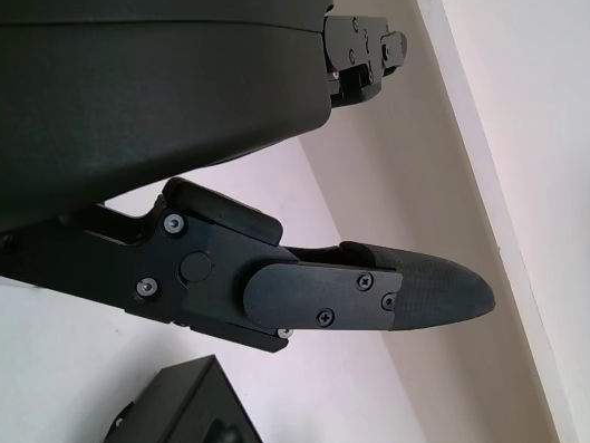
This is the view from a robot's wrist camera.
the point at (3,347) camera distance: 14.5 cm
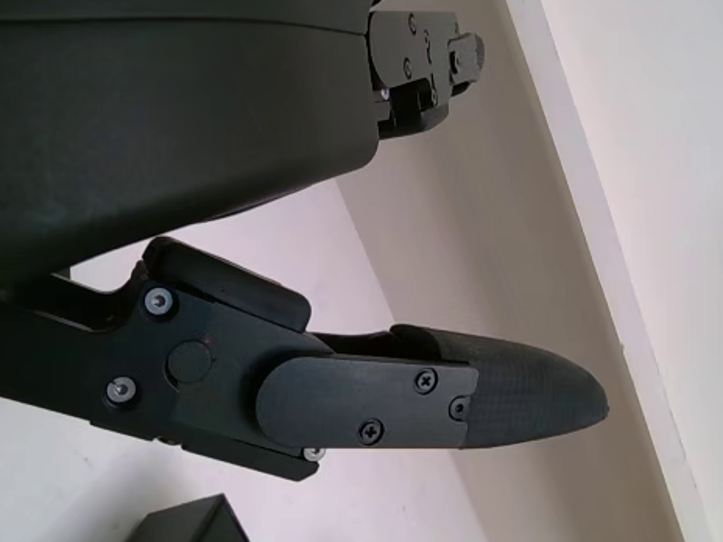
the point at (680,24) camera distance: 39.2 cm
